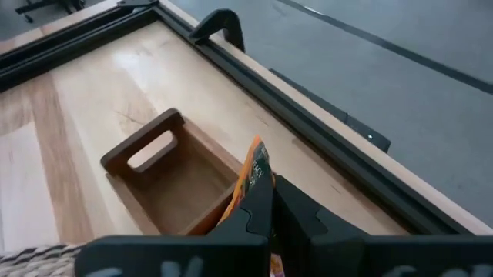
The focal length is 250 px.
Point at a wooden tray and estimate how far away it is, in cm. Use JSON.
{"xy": [173, 189], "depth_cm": 22.0}
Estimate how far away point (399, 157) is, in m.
1.133
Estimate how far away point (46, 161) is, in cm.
27.1
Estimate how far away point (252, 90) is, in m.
0.278
